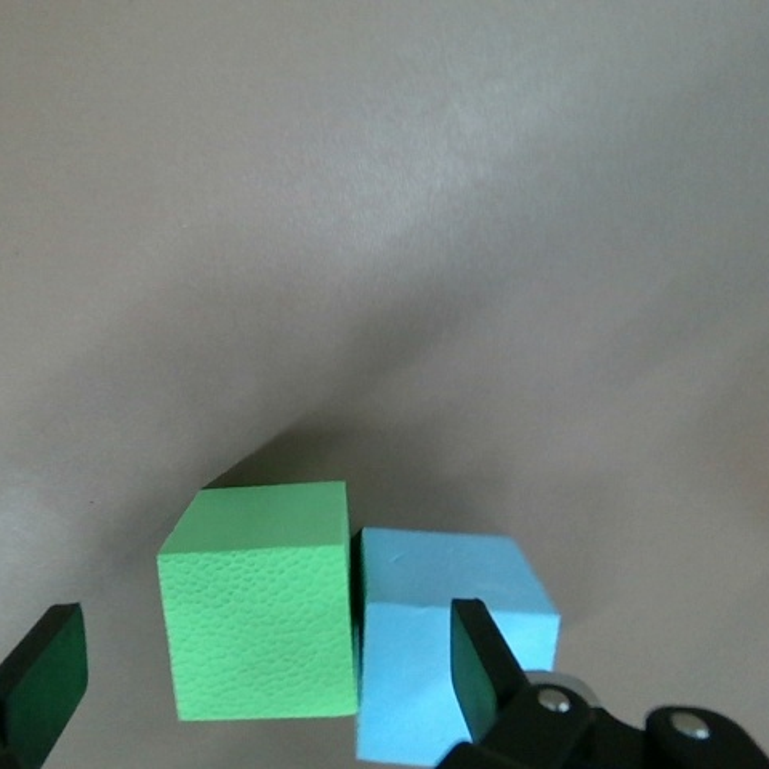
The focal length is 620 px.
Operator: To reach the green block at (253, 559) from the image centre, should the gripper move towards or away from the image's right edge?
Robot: Away from
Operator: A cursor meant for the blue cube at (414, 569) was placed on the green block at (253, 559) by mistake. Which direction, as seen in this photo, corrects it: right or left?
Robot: Right
